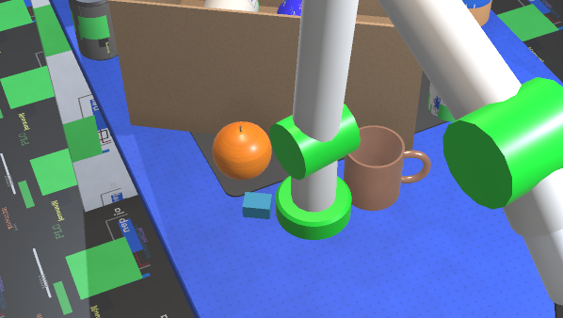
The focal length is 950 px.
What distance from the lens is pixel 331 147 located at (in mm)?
1117

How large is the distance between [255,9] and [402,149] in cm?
37.7

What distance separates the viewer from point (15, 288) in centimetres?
211.8

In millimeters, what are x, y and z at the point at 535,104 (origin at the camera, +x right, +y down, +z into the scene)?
(188, -40, 712)

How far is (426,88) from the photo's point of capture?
4.610 feet

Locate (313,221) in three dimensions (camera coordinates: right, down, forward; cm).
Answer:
(3.9, 7.8, 119.2)

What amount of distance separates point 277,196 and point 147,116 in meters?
0.244

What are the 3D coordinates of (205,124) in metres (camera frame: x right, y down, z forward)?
(-0.106, -0.048, 1.335)

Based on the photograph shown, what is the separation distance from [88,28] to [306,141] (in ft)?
1.571

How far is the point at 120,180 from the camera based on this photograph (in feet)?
7.378

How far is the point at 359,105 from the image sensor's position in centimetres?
126.0

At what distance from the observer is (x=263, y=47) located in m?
1.215

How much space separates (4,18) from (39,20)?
3.299ft

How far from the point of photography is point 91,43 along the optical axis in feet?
4.710

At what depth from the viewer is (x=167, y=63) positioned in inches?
49.72

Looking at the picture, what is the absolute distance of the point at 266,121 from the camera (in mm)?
1310
